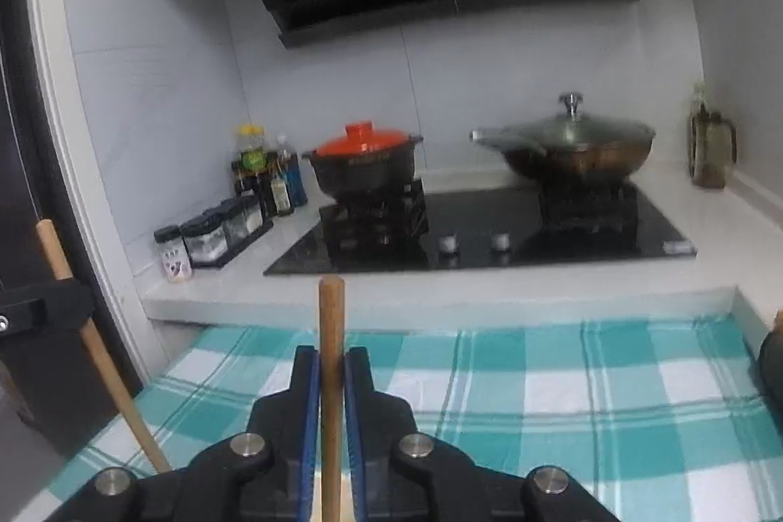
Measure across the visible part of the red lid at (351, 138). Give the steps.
True span ≈ 15.8 cm
Endpoints: (322, 144), (399, 130)
Apparent span = √((399 - 322)² + (144 - 130)²) = 78 px
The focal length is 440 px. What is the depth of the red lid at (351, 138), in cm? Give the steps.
Depth = focal length × true span / apparent span = 440 × 15.8 / 78 = 89.1 cm
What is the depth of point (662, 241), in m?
0.558
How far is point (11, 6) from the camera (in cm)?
58.4
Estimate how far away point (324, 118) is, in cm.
115.1
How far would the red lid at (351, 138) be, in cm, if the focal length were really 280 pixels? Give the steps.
Depth = focal length × true span / apparent span = 280 × 15.8 / 78 = 56.7 cm
